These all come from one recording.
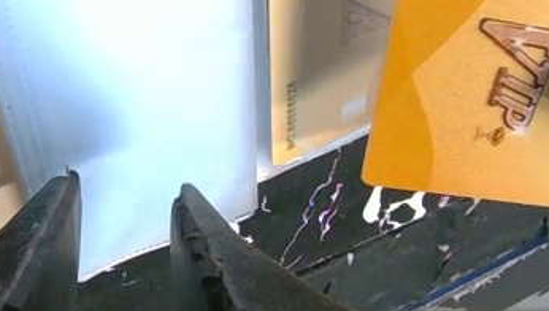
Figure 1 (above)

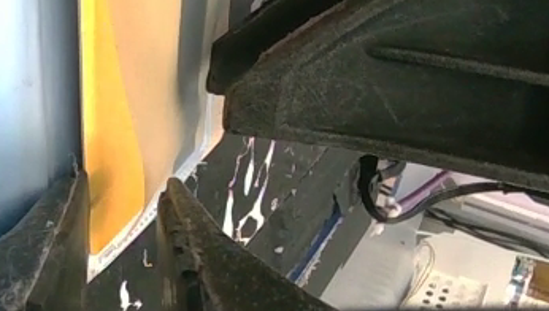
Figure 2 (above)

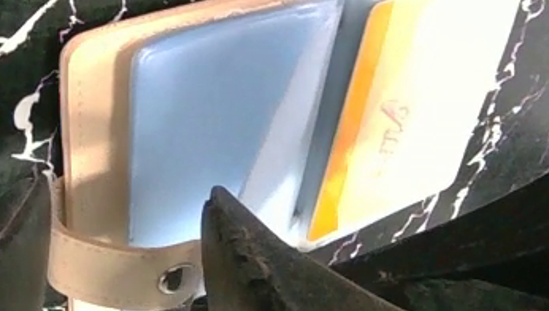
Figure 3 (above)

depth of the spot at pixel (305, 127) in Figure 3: around 0.202 m
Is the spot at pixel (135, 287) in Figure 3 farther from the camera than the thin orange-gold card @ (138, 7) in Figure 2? yes
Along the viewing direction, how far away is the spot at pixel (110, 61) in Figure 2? around 0.131 m
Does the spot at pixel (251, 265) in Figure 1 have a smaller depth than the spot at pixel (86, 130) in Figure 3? yes
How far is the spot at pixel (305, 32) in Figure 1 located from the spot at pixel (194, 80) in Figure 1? around 0.032 m
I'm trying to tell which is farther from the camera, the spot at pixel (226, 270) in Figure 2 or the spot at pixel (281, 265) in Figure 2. the spot at pixel (281, 265) in Figure 2
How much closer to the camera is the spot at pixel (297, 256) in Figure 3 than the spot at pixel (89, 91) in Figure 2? 0.024 m
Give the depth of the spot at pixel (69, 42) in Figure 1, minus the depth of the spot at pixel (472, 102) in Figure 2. -0.030 m
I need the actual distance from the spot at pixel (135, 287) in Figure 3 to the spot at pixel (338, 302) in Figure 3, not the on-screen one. around 0.090 m
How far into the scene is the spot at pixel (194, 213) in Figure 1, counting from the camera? around 0.120 m
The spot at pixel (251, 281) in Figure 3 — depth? around 0.093 m
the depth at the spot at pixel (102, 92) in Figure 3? around 0.151 m
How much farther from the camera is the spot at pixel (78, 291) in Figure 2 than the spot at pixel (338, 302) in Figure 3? 0.036 m
